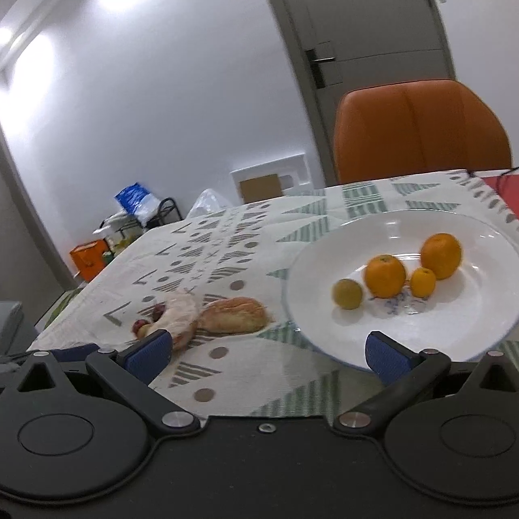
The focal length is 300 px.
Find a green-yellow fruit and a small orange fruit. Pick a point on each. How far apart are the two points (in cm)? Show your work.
Green-yellow fruit: pixel (347, 293), depth: about 24.4 cm
Small orange fruit: pixel (423, 281), depth: about 22.7 cm
Offset across the image: about 6.4 cm
Depth offset = 24.4 - 22.7 = 1.7 cm
Straight-line distance = sqrt(offset across the image^2 + depth offset^2) = sqrt(6.4^2 + 1.7^2) = 6.6 cm
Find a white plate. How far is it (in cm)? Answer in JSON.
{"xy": [481, 317], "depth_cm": 18.5}
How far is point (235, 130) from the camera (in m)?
1.66
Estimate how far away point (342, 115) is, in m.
0.66
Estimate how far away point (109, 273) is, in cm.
52.2
